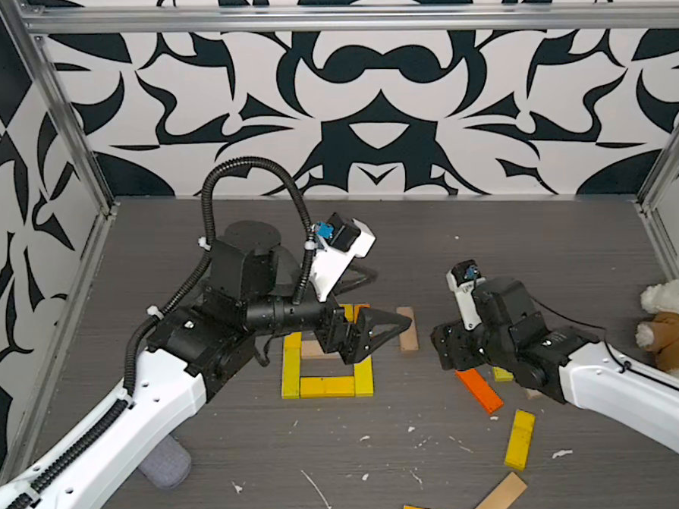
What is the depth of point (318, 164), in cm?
120.4
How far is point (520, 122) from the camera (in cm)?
114.0
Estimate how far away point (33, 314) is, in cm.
101.8
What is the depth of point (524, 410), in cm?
93.2
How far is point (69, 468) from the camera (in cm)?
43.9
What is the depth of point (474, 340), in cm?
78.7
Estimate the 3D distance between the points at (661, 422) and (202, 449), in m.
0.649
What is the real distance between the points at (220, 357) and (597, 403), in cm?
38.5
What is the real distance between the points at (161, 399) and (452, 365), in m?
0.447
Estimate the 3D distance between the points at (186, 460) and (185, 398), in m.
0.411
